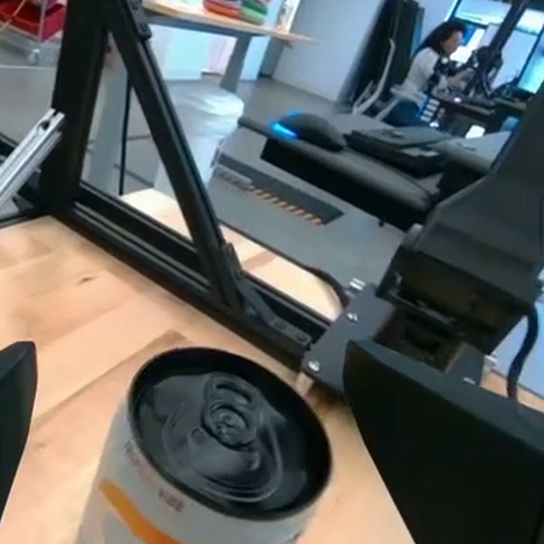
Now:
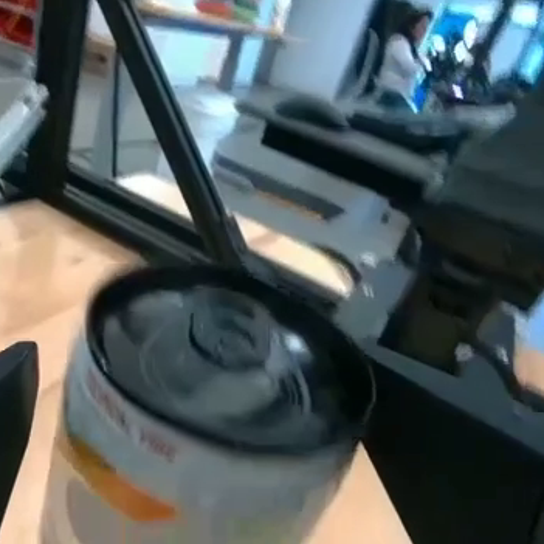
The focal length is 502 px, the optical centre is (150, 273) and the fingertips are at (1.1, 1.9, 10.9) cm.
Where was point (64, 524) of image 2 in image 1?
[99, 542]
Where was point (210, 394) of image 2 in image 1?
[211, 464]
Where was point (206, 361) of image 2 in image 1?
[211, 438]
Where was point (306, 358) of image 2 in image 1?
[285, 433]
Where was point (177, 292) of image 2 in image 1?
[194, 378]
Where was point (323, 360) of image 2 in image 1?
[298, 434]
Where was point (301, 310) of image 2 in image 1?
[286, 393]
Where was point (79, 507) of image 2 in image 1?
[111, 533]
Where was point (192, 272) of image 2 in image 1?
[206, 359]
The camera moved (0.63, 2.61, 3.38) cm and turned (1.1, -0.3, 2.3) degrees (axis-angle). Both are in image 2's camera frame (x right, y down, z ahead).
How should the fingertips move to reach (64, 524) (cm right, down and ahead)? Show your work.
Same point in image 1: (99, 542)
Lens distortion: small
With the camera's turn undone = (99, 542) rotated by (-1.1, 0.3, -2.3) degrees = (112, 556)
Parallax in x = 112 − 64 = 48 px
Pixels from centre = 112 − 150 = -38 px
Depth = (focal length × move right − pixels from centre × move ahead) ÷ parallax = (502 × 0.63 − (-38) × 3.38) ÷ 48 = (316.26 − (-128.44)) ÷ 48 = 444.7 ÷ 48 = 9.3 cm
Right of the camera = (x − centre x) × depth ÷ focal length = (64 − 150) × 9.3 ÷ 502 = -1.6 cm
Down from the camera = (y − centre y) × depth ÷ focal length = (524 − 273) × 9.3 ÷ 502 = 4.7 cm
From the fingertips = (right, down, depth) − fingertips = (-1.6, 4.7, 9.3) − (1.1, 1.9, 10.9) = (-2.7, 2.8, -1.6) cm
Between the fingers? no
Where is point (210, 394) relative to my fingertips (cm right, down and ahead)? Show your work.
Same point in image 1: (211, 464)
Lens distortion: small
With the camera's turn undone = (211, 464) rotated by (-1.1, 0.3, -2.3) degrees = (222, 473)
Parallax in y = 473 − 394 = 79 px
Pixels from centre = 473 − 273 = 200 px
Depth = (focal length × move down − pixels from centre × move ahead) ÷ parallax = (502 × 2.61 − 200 × 3.38) ÷ 79 = (1310.22 − 676) ÷ 79 = 634.22 ÷ 79 = 8.0 cm
Right of the camera = (x − centre x) × depth ÷ focal length = (210 − 150) × 8.0 ÷ 502 = 1.0 cm
Down from the camera = (y − centre y) × depth ÷ focal length = (394 − 273) × 8.0 ÷ 502 = 1.9 cm
From the fingertips = (right, down, depth) − fingertips = (1.0, 1.9, 8.0) − (1.1, 1.9, 10.9) = (-0.1, 0.0, -2.9) cm
Between the fingers? maybe
